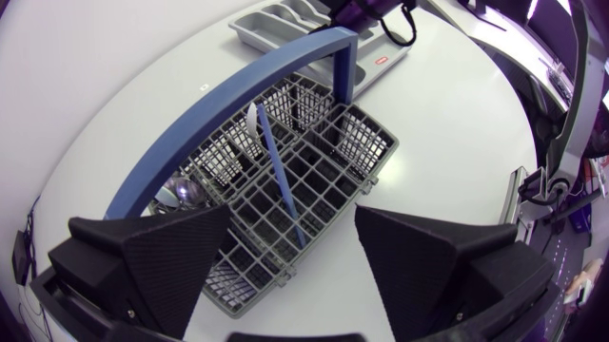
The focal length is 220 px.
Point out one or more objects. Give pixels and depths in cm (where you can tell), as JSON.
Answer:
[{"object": "thin blue stick", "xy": [281, 176], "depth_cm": 14.9}, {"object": "spoon", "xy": [186, 190], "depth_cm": 15.6}, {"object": "basket grid", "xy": [366, 142]}]

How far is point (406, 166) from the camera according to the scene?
0.30 meters

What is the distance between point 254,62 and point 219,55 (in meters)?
0.43

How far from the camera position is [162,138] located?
8.6 cm

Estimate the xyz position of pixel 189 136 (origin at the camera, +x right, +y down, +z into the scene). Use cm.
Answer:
(-4.6, -0.8, 8.6)

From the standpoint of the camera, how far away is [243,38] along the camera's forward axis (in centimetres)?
45.1

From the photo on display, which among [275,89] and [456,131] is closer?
[275,89]

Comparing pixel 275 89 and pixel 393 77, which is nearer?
pixel 275 89

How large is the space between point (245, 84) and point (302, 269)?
237 millimetres

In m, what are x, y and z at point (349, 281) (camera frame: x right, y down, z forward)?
(0.069, 0.162, 0.236)

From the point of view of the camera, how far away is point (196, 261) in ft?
0.23

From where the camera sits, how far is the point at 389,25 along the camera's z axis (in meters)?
0.51

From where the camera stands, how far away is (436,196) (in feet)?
0.92

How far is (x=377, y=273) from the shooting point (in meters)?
0.08

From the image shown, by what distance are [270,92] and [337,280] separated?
0.24 m

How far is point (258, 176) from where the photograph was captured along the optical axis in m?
0.18

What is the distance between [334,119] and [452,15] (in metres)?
0.95

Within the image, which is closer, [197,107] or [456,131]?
[197,107]
